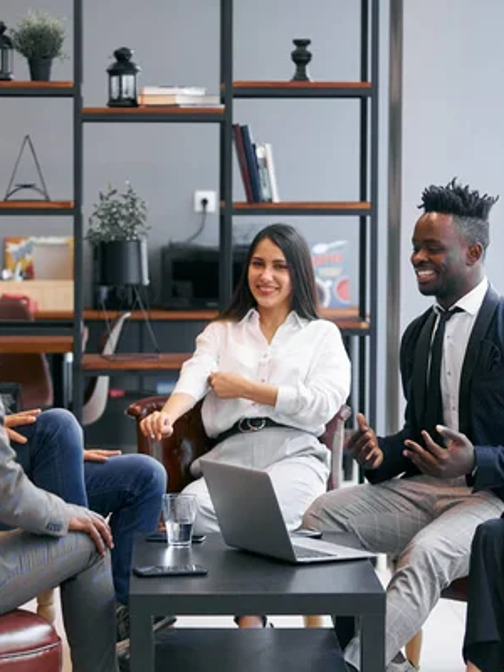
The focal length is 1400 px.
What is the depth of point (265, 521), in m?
3.127
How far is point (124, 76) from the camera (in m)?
5.969
